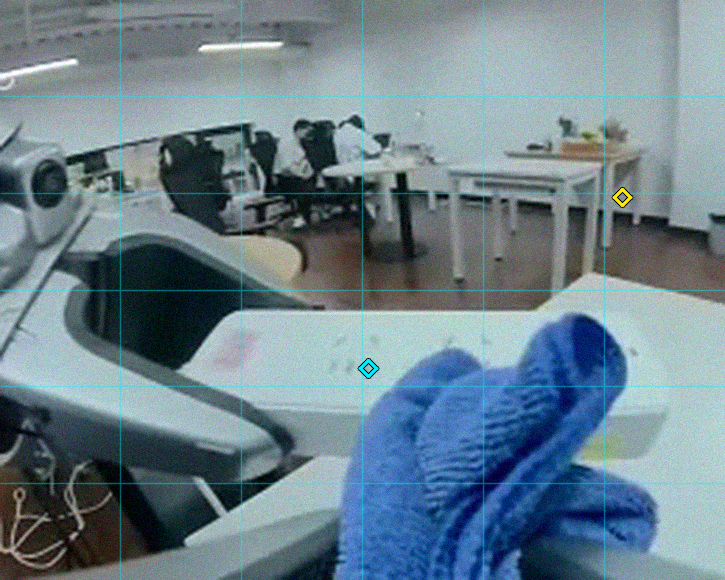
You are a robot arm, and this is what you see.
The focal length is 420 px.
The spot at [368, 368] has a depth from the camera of 0.13 m.
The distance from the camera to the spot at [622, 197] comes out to 3.35 m.
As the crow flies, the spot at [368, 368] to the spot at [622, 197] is 4.07 m.
